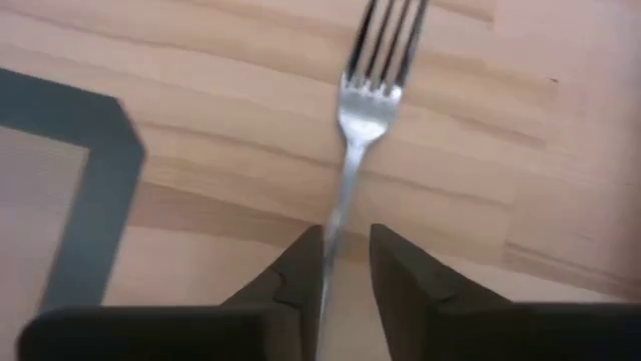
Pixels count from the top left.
Q: Tell me how to nudge the arm so it's aiming right at the fork @ x=363, y=120. (in cm) Answer in a sentence.
A: Centering the claw on the fork @ x=363, y=120 means moving it 1.0 centimetres to the right and 3.0 centimetres up.
Q: what is distance of the fork @ x=363, y=120 to the camera
(in cm) Answer in a sentence.
A: The fork @ x=363, y=120 lies at roughly 14.8 centimetres from the camera.
